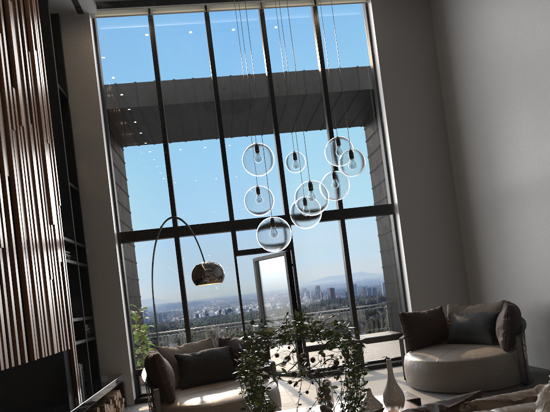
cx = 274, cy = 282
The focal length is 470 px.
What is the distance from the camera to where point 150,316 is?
7077 mm

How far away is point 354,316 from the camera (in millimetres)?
7306

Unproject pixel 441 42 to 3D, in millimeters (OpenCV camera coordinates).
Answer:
(2572, -3703, 7251)

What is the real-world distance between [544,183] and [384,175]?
2.61 metres

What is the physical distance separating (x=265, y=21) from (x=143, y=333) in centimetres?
520

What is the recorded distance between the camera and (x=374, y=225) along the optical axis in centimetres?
751

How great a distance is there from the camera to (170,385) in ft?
15.1

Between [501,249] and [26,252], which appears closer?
[26,252]

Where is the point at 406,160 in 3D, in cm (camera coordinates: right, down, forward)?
(205, -190, 733)

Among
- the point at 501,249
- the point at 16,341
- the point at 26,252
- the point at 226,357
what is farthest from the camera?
the point at 501,249

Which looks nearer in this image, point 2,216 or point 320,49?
point 2,216

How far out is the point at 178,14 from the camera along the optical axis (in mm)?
7303

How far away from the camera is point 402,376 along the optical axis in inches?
251

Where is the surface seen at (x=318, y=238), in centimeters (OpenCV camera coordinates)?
(68, -69, 740)

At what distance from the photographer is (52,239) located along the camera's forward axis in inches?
195

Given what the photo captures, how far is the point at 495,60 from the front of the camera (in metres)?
6.01

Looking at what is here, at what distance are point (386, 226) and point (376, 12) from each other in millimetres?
3357

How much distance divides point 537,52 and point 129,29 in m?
5.68

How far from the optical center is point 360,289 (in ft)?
24.4

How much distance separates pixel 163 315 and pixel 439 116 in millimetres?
5291

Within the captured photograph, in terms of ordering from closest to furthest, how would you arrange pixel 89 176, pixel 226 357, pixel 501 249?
1. pixel 226 357
2. pixel 501 249
3. pixel 89 176

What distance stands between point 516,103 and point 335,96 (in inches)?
110
